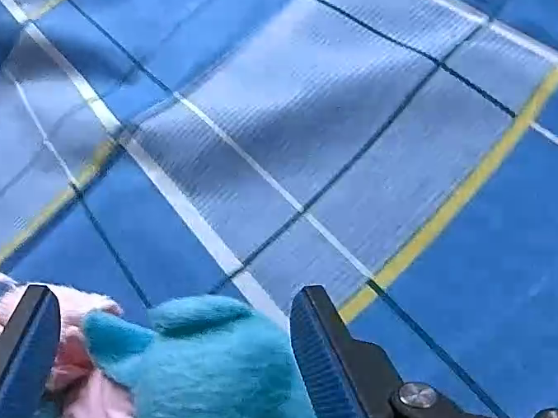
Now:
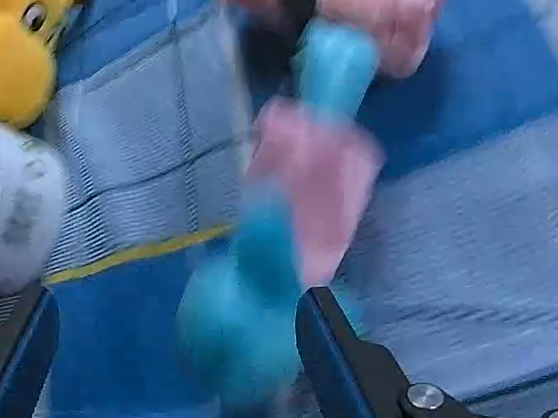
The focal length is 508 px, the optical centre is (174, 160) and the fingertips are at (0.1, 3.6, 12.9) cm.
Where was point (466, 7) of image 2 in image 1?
[149, 291]
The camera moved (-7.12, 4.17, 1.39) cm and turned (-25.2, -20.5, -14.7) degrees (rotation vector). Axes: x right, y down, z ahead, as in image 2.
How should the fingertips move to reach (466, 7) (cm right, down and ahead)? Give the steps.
In image 1: (149, 291)
Lens distortion: too large to triangulate
Estimated depth ≈ 20.5 cm
Right of the camera ≈ 13.9 cm
Down from the camera ≈ -7.3 cm
Offset = (right, down, depth) - fingertips = (13.9, -7.3, 20.5) - (0.1, 3.6, 12.9) = (13.8, -10.9, 7.6) cm
Between the fingers? no
